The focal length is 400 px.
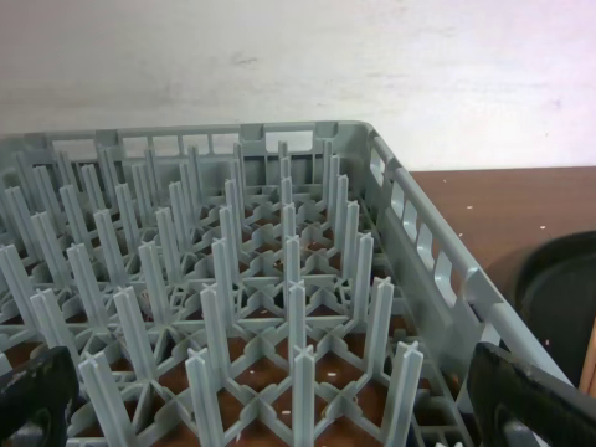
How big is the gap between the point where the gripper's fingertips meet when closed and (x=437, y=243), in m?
0.225

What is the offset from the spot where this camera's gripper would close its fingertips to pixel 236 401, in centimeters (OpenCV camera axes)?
(-3.5, 8.5, 17.2)

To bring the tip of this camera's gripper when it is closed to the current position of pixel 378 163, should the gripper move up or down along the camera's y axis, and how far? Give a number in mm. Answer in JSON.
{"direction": "up", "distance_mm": 102}

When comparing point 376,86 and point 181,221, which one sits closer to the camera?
point 181,221

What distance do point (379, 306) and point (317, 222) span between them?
0.787ft

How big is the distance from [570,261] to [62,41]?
662 millimetres

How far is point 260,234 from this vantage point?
1.439ft

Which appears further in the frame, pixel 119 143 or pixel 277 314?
pixel 119 143

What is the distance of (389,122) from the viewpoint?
0.598 meters

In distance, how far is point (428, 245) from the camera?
1.033 feet

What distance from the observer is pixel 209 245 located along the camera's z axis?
430 mm

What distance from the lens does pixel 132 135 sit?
509 mm

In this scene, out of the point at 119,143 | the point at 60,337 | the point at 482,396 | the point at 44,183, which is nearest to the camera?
the point at 482,396

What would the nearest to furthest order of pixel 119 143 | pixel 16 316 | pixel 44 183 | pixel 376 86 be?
pixel 16 316, pixel 44 183, pixel 119 143, pixel 376 86

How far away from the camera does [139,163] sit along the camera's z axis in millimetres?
518

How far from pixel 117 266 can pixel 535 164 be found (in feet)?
2.040

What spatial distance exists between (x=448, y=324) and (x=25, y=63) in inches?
24.06

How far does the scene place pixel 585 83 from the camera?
1.936 feet

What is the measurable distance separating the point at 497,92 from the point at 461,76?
0.061 metres

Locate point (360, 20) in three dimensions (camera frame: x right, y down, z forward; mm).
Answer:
(81, -264, 529)

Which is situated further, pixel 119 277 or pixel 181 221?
pixel 181 221

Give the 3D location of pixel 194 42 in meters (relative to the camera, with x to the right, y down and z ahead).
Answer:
(-0.139, -0.241, 0.530)

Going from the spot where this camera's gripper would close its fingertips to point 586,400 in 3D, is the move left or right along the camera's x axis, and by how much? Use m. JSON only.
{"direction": "right", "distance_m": 0.054}

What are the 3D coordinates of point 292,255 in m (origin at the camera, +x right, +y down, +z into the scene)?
(-0.006, 0.027, 0.349)

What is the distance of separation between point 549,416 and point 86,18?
619 millimetres

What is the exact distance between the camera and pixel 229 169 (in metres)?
0.526

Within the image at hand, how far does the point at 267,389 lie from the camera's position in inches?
10.60
